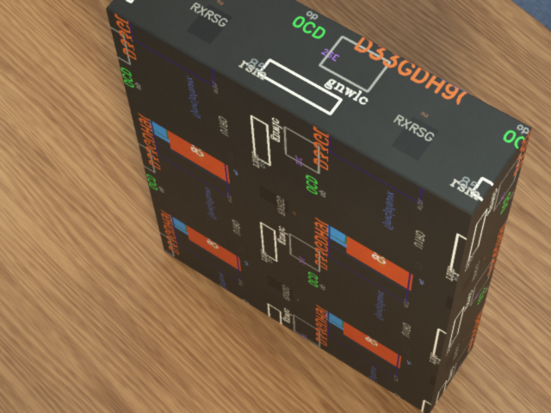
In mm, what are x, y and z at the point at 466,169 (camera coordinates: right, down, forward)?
(84, -17, 602)

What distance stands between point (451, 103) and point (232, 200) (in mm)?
171

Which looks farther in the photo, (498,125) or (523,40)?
(523,40)

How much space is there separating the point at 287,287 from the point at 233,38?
0.691ft

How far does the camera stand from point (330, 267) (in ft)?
2.42

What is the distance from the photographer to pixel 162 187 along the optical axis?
79.6 centimetres

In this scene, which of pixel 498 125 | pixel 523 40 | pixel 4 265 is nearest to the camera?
pixel 498 125

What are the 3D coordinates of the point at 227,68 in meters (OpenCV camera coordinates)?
(-0.022, -0.064, 0.630)

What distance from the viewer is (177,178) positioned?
76.9cm

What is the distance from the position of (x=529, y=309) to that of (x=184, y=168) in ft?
0.83

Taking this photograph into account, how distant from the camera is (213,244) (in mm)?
822

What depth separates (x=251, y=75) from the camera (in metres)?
0.63

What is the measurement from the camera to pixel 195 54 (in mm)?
634

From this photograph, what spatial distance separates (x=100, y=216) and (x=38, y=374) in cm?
11.5

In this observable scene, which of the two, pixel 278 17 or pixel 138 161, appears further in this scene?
pixel 138 161

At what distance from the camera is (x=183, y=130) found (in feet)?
2.33

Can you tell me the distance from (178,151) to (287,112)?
0.13 m

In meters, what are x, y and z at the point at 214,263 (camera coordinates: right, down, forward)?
(-0.038, 0.036, 0.848)

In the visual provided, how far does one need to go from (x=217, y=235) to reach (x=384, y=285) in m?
0.13

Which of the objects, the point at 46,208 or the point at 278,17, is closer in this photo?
the point at 278,17

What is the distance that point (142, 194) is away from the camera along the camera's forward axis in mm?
909

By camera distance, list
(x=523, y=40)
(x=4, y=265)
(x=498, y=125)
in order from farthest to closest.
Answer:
(x=523, y=40) > (x=4, y=265) > (x=498, y=125)

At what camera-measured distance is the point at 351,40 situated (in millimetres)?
635
